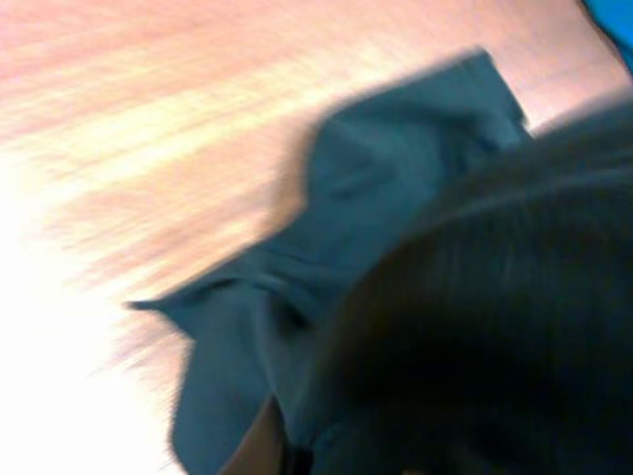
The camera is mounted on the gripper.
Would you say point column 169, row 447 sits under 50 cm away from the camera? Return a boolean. True
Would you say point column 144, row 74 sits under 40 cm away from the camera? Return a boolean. True
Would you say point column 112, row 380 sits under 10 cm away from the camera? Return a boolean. False
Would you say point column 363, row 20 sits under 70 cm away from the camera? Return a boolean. True
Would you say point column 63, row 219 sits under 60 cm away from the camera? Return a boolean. True
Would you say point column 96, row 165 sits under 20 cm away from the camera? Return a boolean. False
